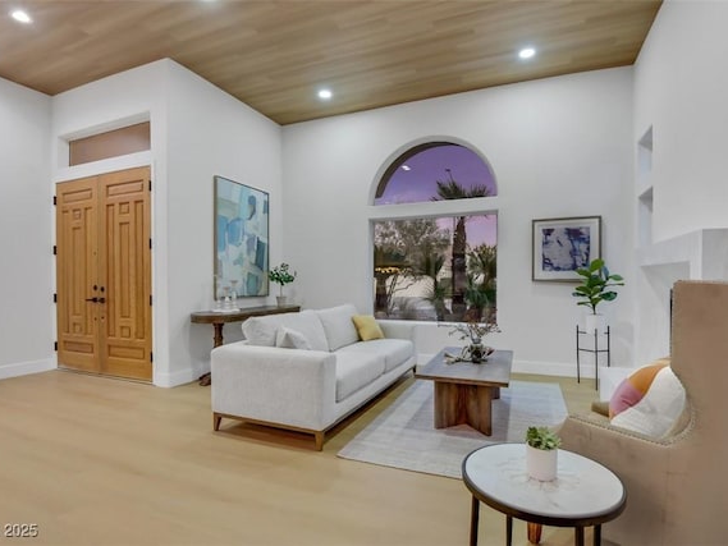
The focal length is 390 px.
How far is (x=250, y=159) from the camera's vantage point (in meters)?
5.49

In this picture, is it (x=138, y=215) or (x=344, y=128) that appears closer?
(x=138, y=215)

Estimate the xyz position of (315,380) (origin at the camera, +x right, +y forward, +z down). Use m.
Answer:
(-0.33, 2.66, 0.74)

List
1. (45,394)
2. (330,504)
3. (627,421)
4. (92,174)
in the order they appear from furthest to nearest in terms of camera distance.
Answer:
(92,174) > (45,394) > (330,504) > (627,421)

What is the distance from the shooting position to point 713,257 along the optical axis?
2.26 metres

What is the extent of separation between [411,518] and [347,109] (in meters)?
5.12

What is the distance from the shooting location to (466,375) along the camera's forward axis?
2.91 meters

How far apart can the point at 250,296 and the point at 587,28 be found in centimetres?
496

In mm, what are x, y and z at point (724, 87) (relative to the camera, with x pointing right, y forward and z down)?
(2226, 2318, -1143)

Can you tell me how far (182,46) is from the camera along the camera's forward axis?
406cm

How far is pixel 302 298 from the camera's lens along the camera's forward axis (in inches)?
238

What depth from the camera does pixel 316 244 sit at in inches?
234

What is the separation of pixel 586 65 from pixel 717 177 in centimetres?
264

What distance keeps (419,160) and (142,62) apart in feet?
11.6

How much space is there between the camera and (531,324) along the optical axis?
15.5 feet

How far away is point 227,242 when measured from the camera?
16.5 feet

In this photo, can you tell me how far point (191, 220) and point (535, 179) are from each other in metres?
4.16

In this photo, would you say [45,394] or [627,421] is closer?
[627,421]

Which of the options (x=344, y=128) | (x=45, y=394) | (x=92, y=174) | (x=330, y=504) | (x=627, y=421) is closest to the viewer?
(x=627, y=421)

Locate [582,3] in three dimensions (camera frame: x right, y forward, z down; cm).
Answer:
(191, 332, -236)

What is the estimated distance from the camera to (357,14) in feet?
11.6

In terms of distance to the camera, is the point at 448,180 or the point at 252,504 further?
the point at 448,180

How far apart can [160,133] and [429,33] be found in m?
3.03
